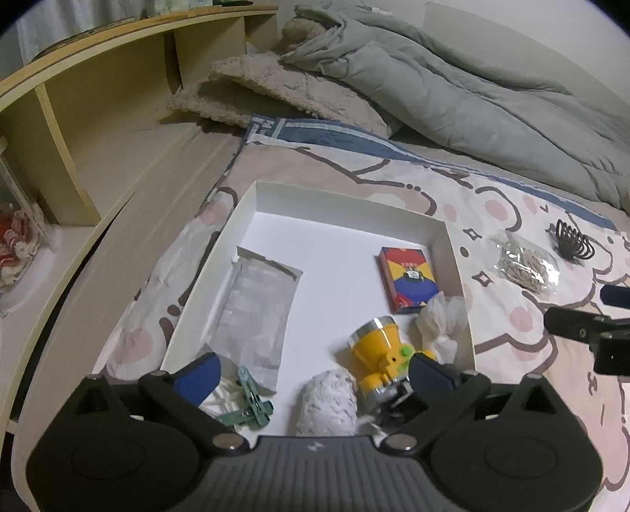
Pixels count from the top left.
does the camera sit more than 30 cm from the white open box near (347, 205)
yep
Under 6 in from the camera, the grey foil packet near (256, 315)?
nope
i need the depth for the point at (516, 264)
Looks like 36.9 cm.
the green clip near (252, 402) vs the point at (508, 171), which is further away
It would be the point at (508, 171).
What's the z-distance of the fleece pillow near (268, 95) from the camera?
Depth: 50.9 cm.
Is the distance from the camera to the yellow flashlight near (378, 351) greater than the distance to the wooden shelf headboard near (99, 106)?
nope
